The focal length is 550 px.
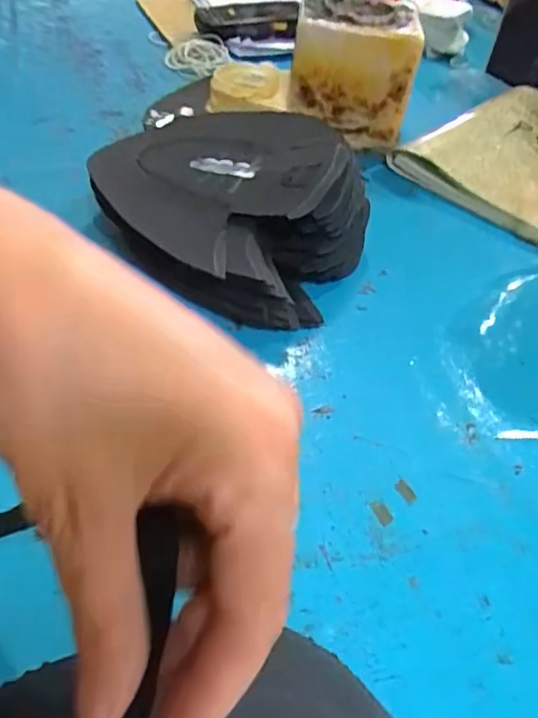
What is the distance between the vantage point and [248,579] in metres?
0.123

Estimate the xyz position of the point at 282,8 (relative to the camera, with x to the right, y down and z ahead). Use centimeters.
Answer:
(1.8, -47.1, 76.0)

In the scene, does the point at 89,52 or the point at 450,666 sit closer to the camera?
the point at 450,666

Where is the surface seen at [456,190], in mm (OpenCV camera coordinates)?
(177, -158, 529)

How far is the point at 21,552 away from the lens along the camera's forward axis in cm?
27.1

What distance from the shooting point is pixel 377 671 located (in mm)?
251

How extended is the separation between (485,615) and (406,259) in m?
0.286

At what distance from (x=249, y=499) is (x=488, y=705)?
0.206 metres

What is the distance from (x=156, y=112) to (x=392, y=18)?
255mm

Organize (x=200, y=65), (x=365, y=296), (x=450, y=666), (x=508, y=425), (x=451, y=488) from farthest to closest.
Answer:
(x=200, y=65) → (x=365, y=296) → (x=508, y=425) → (x=451, y=488) → (x=450, y=666)

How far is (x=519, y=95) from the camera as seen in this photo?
670mm

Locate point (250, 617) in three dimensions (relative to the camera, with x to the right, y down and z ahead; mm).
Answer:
(-4, 59, 124)

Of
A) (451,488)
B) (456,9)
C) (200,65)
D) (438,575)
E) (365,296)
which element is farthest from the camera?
(456,9)

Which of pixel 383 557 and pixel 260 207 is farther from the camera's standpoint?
pixel 260 207

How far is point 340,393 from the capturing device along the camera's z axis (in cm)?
36.5

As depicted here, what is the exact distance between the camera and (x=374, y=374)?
381mm

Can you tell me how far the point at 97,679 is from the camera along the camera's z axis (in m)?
0.124

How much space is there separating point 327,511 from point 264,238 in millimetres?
197

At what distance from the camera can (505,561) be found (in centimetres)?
29.4

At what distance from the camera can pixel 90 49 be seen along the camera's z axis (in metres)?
0.741

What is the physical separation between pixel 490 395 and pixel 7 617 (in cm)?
31.3

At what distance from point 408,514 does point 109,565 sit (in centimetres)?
22.0

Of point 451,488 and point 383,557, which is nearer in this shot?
point 383,557
